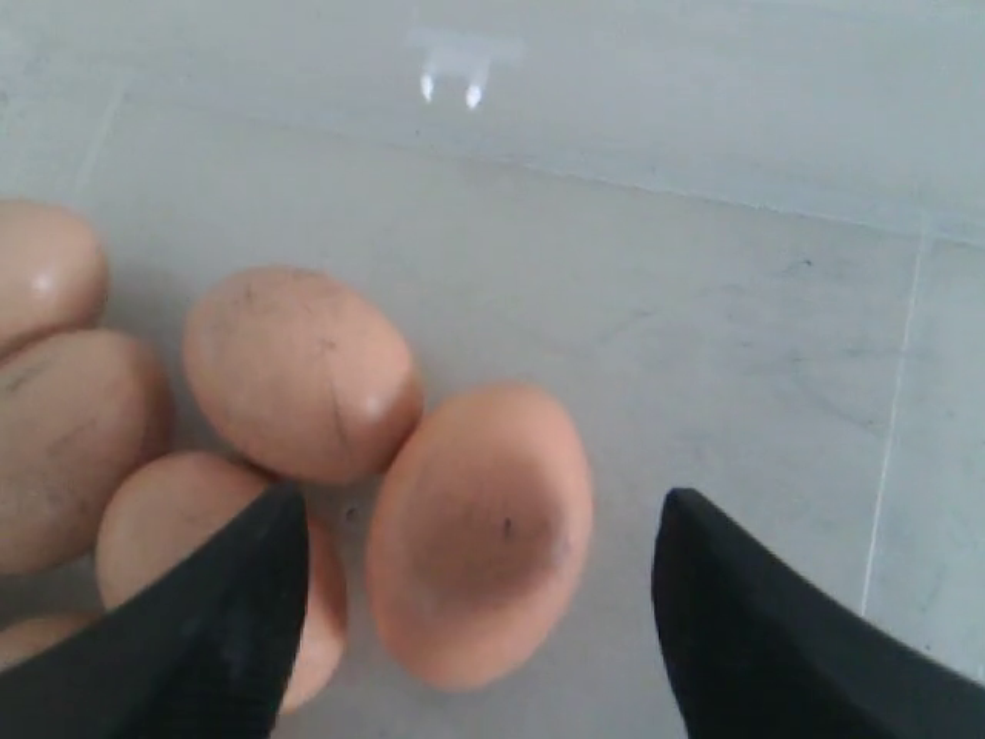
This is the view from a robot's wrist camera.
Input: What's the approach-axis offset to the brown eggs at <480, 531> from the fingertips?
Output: 1.0 cm more.
